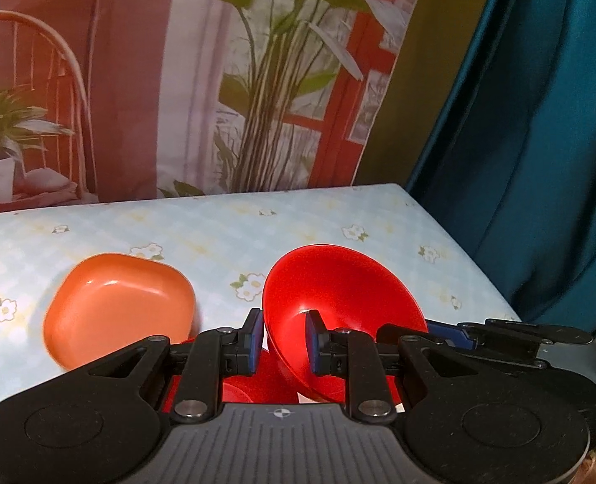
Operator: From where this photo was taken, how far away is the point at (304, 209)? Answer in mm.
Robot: Maybe 520mm.
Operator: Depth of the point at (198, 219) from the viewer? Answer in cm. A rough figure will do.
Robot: The depth is 44cm.
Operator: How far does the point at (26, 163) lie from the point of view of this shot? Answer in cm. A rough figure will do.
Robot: Depth: 36cm.
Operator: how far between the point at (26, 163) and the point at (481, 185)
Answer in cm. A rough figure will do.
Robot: About 82cm, straight-line.
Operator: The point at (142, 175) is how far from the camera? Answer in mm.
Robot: Roughly 490mm from the viewpoint.
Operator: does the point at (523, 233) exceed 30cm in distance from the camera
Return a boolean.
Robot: true
